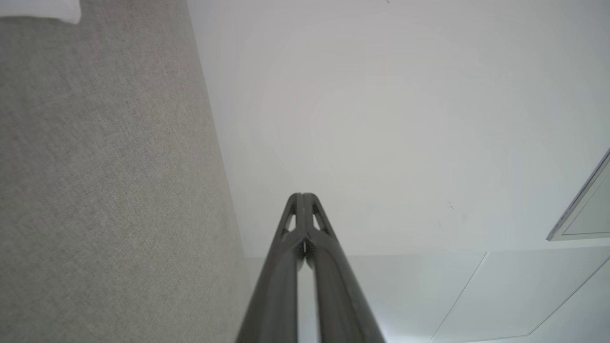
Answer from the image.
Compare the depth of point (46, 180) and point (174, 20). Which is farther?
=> point (174, 20)
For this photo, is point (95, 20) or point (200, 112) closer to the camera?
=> point (95, 20)
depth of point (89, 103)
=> 155 millimetres
